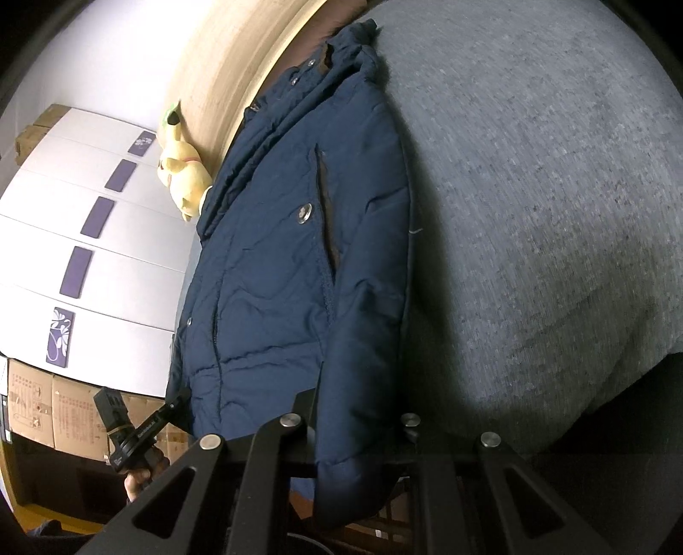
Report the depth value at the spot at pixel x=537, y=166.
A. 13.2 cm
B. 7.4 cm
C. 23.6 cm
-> B
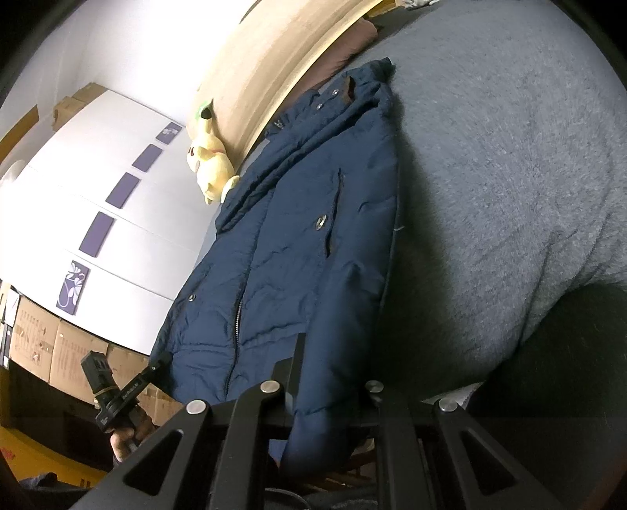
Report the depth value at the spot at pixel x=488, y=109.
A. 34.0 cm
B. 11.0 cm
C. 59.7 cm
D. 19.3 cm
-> B
